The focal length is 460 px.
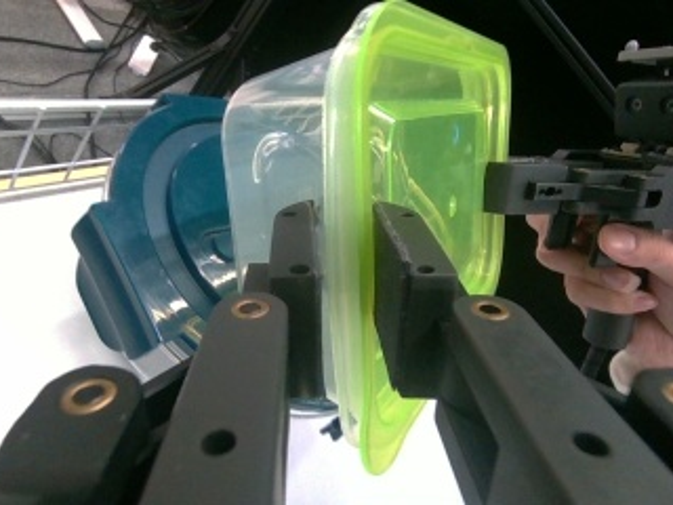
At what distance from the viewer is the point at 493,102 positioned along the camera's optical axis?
20.8 cm

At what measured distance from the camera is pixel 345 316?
105 millimetres

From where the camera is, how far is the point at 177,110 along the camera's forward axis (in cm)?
18.9

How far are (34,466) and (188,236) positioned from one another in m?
0.117

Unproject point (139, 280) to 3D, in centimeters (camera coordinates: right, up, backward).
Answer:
(-6.1, -0.9, -13.8)

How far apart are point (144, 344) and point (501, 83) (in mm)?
181

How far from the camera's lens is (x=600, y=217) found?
25.2 cm

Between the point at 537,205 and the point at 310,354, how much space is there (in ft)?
0.554

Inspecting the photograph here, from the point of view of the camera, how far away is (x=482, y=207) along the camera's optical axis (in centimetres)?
21.9

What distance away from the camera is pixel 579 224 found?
0.873 feet

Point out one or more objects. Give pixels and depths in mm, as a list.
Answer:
- dark blue container (152, 253): 146 mm
- box (436, 175): 194 mm

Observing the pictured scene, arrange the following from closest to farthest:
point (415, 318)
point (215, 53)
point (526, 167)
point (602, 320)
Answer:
point (415, 318), point (526, 167), point (602, 320), point (215, 53)

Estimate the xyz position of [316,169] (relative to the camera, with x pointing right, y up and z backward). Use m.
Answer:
(-0.006, 0.023, -0.126)

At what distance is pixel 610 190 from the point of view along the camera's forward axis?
0.210m

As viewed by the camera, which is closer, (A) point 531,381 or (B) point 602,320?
(A) point 531,381

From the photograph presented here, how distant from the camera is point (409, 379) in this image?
3.48 inches

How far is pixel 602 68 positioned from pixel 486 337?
1254 mm

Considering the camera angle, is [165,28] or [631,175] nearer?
[631,175]
